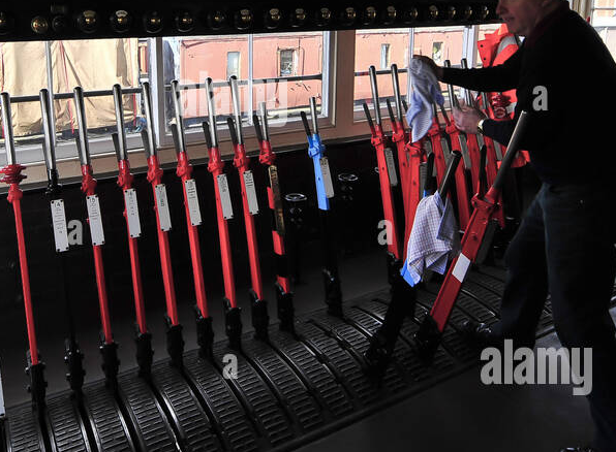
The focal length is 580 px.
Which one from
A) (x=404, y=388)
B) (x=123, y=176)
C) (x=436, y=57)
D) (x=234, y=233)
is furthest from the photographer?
(x=436, y=57)

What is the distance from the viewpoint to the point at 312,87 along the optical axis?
4895mm

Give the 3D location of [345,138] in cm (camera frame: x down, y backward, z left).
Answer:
(-77, -503, -30)

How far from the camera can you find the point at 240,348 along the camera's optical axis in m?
3.11

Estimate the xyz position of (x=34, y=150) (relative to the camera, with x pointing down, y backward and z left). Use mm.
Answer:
(-522, -3763, 1890)

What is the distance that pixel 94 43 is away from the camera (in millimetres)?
3762

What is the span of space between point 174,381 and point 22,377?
36.0 inches

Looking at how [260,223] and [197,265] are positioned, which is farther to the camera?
[260,223]

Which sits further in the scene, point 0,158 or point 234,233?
point 234,233

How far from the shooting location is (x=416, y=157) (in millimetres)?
3783

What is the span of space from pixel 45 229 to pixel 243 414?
5.91 feet

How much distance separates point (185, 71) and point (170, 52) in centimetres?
44

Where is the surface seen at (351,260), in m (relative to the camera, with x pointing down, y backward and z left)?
(0.24, -4.76, -0.31)

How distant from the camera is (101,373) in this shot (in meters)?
3.14

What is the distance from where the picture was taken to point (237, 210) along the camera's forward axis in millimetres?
4347

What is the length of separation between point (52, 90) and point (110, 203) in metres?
0.90

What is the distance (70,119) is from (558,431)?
11.4 feet

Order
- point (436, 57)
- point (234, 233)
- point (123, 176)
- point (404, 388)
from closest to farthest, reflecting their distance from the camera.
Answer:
point (123, 176), point (404, 388), point (234, 233), point (436, 57)

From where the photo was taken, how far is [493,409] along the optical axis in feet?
10.1

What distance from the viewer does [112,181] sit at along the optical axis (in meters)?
3.71

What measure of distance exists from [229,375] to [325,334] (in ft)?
2.06

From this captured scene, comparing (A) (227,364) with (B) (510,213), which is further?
(B) (510,213)

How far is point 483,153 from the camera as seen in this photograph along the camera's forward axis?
5055mm
